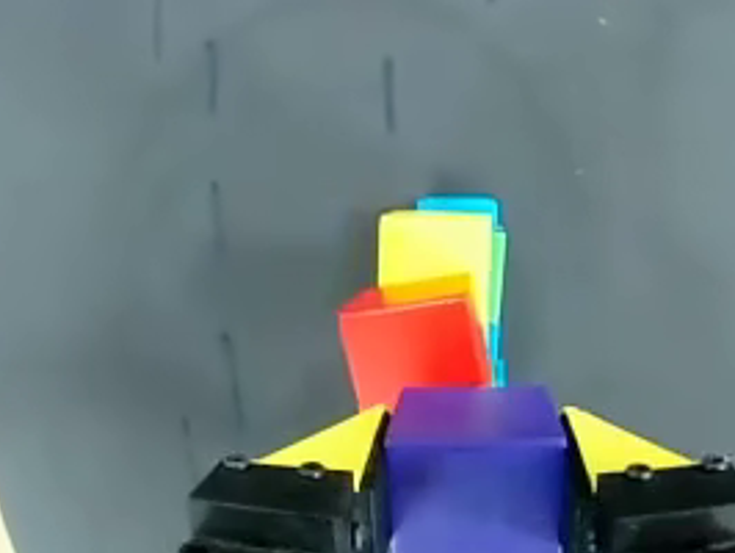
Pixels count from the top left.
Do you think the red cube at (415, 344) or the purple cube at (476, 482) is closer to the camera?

the purple cube

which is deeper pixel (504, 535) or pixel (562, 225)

pixel (562, 225)

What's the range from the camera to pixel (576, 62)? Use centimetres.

approx. 22.1cm

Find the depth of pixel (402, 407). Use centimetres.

approx. 11.2cm

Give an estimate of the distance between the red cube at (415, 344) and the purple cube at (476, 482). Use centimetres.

approx. 4.4cm

